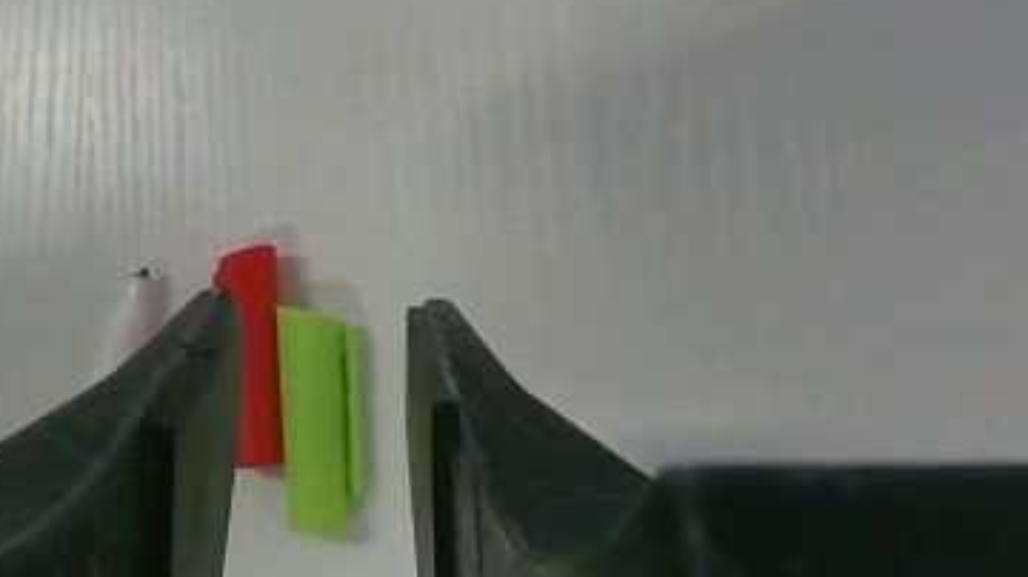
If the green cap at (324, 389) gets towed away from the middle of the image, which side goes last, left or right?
Right
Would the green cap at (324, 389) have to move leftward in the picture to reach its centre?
No
